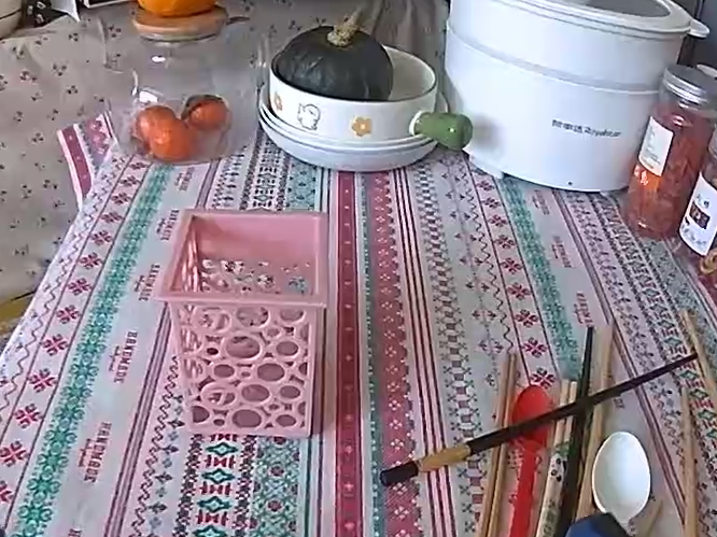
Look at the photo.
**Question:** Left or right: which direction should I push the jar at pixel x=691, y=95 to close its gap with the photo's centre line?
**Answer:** left

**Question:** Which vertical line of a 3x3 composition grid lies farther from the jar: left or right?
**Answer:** left

